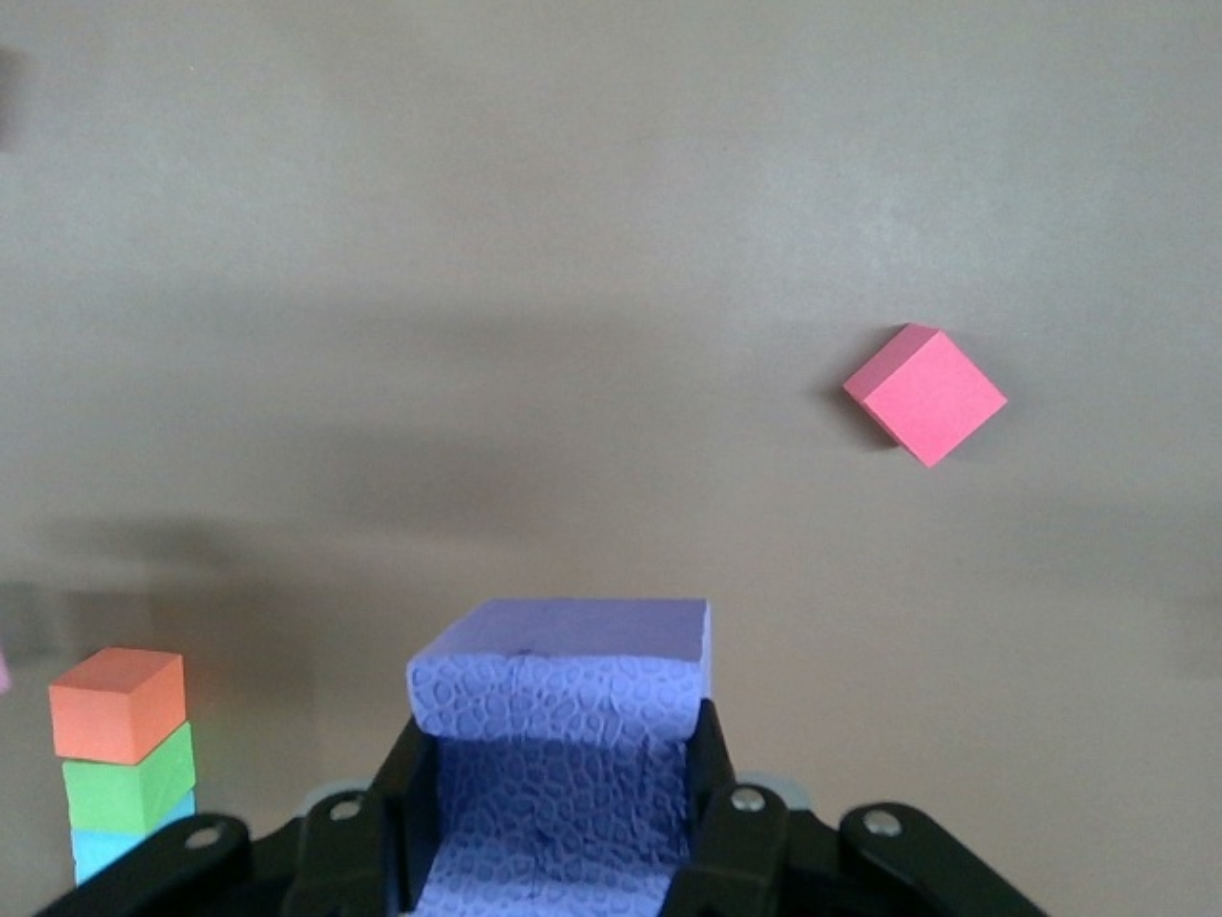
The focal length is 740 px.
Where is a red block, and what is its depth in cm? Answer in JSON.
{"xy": [113, 713], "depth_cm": 51.8}
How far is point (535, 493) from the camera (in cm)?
52.7
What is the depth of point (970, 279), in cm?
46.9
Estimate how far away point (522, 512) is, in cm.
53.2
